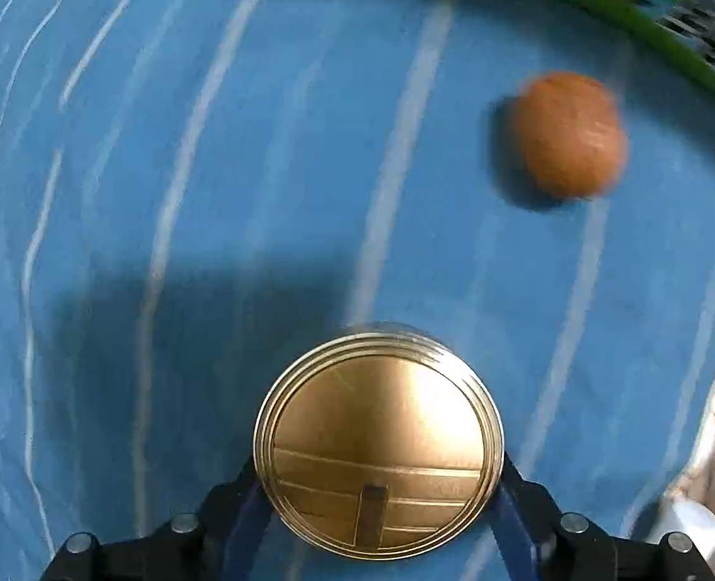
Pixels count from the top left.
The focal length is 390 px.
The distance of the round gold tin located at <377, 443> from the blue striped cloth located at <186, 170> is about 10.2 centimetres.
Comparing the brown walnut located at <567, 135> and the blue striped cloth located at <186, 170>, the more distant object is the blue striped cloth.
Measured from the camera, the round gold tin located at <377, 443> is 8.8 centimetres away.
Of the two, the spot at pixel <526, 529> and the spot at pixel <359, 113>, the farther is the spot at pixel <359, 113>.
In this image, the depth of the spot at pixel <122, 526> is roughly 12.1 centimetres.
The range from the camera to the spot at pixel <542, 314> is 11.4 centimetres.
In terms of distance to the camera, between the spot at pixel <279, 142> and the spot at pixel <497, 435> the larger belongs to the spot at pixel <279, 142>.
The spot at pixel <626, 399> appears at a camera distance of 11.5 centimetres.
